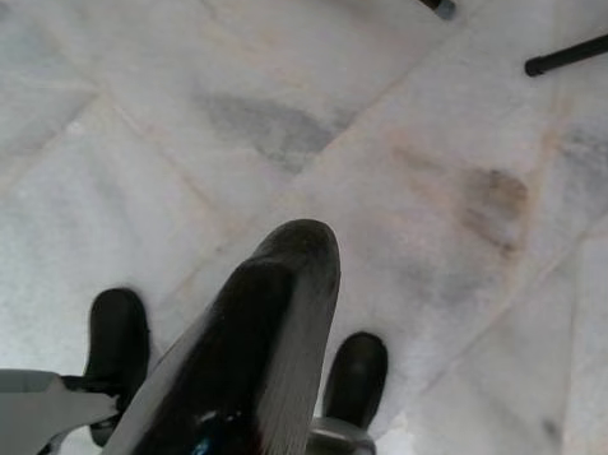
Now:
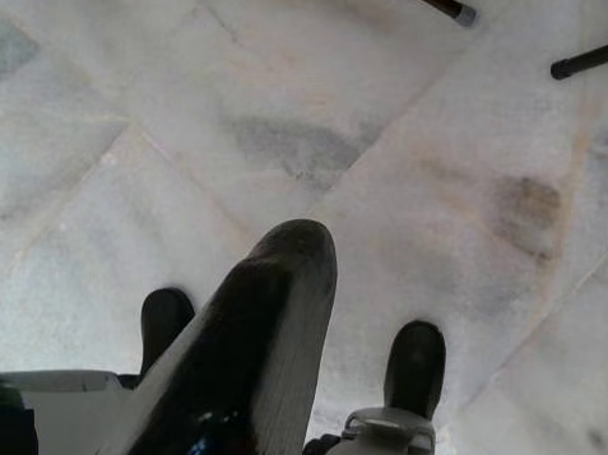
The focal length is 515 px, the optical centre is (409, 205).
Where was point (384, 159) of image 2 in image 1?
[357, 144]
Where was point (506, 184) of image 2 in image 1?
[475, 175]
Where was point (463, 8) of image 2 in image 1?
[443, 0]
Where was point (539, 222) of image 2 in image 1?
[506, 214]
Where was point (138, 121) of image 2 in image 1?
[108, 91]
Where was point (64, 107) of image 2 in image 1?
[31, 72]
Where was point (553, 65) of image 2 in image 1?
[527, 62]
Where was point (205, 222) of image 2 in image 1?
[172, 197]
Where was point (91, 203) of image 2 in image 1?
[54, 171]
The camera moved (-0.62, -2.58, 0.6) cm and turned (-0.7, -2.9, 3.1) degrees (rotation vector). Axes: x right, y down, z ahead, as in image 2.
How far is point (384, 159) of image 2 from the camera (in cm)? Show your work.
Same point in image 1: (357, 144)
Lens distortion: small
With the camera's turn undone = (357, 144) rotated by (0.7, 2.9, -3.1) degrees = (380, 140)
Disparity in y = 140 - 159 = -19 px
Pixels from centre = 140 - 205 = -65 px
Depth = (focal length * move down - pixels from centre * move ahead) / disparity = (515 * (-2.58) - (-65) * 0.6) / (-19) = (-1328.7 - (-39)) / (-19) = -1289.7 / (-19) = 67.9 cm
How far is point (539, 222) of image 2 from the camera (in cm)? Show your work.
Same point in image 1: (506, 214)
Lens distortion: small
With the camera's turn undone = (506, 214) rotated by (0.7, 2.9, -3.1) degrees = (533, 202)
Disparity in y = 202 - 222 = -20 px
Pixels from centre = 202 - 205 = -3 px
Depth = (focal length * move down - pixels from centre * move ahead) / disparity = (515 * (-2.58) - (-3) * 0.6) / (-20) = (-1328.7 - (-1.8)) / (-20) = -1326.9 / (-20) = 66.3 cm
